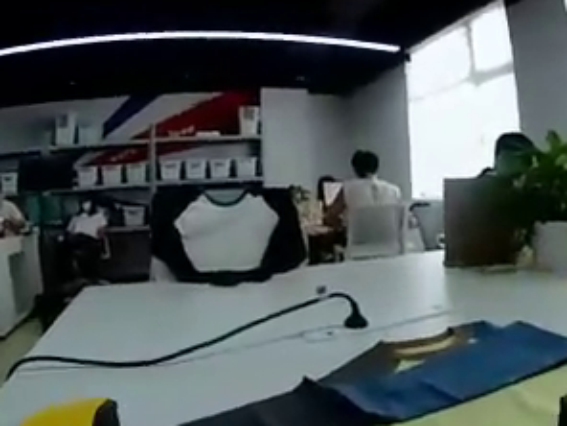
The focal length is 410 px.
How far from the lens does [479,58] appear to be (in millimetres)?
3216

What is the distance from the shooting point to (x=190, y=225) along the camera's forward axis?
1206 mm

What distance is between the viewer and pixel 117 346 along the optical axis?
57.3 centimetres

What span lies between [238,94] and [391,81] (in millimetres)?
2125

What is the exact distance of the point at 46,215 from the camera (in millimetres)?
3311

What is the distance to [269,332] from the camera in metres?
0.630

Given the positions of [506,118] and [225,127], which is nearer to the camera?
[506,118]

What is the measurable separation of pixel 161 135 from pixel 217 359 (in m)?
5.084

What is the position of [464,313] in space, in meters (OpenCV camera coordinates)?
(0.312, 0.176, 0.636)

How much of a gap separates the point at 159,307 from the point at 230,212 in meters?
0.512

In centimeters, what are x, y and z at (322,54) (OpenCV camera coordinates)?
(46.1, -203.8, 490.2)

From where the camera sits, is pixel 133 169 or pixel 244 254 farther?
pixel 133 169

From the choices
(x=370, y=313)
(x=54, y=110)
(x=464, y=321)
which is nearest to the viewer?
(x=464, y=321)

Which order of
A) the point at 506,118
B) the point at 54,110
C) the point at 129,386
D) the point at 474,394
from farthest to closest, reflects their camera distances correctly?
the point at 54,110 → the point at 506,118 → the point at 129,386 → the point at 474,394

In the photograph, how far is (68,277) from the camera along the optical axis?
13.743ft

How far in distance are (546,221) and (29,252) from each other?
4.097m

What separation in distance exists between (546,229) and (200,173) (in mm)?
4557

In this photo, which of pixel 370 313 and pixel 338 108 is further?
pixel 338 108

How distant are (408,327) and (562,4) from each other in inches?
115.20

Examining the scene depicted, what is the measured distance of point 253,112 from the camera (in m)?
5.310

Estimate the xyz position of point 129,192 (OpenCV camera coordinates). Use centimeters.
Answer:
(-199.4, -26.3, 492.2)

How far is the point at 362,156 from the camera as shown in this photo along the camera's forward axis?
3112 mm

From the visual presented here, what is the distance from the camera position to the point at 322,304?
779 mm
